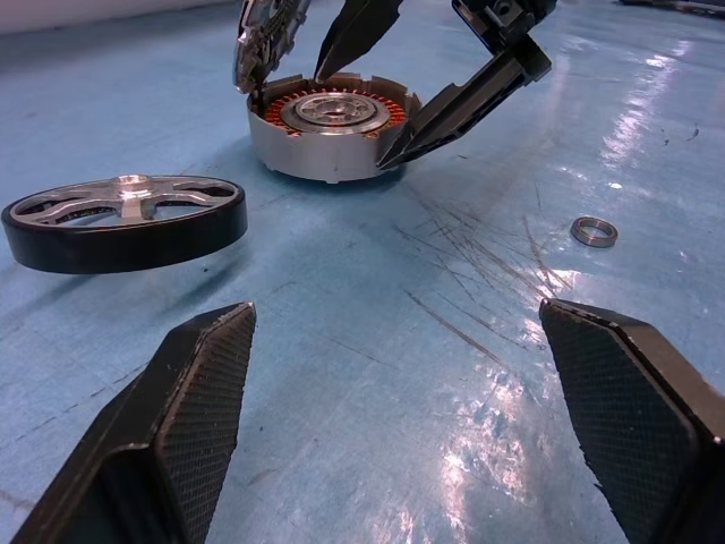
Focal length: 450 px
Q1. From the viewpoint of this shot, is the point at (187, 295) under 40cm away? Answer yes or no.
A1. yes

Q2. Could you estimate how far the point at (614, 146) is from the camera in cm? Answer in a sentence.
A2. That's 29.3cm.

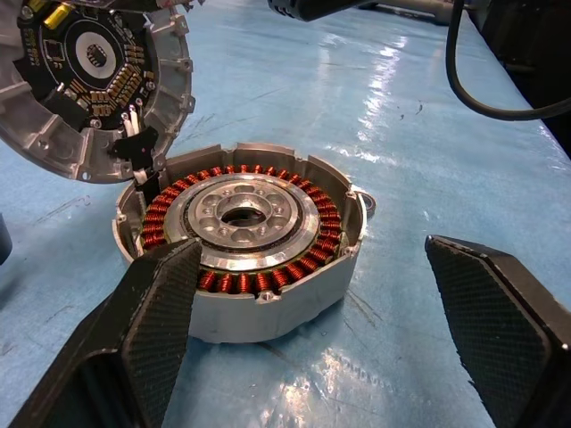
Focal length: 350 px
Q3. From the viewpoint of this shot, is the point at (25, 83) under 6.7cm away? Answer yes or no.
A3. no

Q4. Could you estimate how far the point at (525, 274) is from the camera in cm? Answer in a sentence.
A4. That's 7.1cm.

